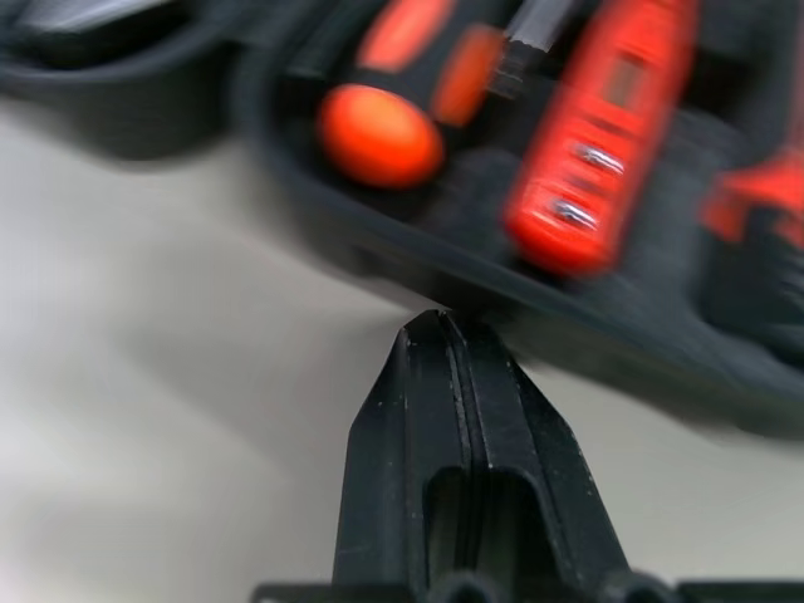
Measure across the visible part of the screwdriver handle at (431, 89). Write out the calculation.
Real size ≈ 2.6 cm
Edge pixels: (362, 45), (472, 116)
Size in the image = √((472 − 362)² + (116 − 45)²) = 131 px
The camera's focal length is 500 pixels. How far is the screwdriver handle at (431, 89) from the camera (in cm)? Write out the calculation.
Depth = focal length × real size / size in the image = 500 × 2.6 / 131 = 9.9 cm
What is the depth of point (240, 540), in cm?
8.6
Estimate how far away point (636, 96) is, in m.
0.09
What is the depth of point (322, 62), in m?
0.10
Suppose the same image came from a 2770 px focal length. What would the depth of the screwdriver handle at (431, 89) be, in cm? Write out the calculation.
Depth = focal length × real size / size in the image = 2770 × 2.6 / 131 = 55.0 cm
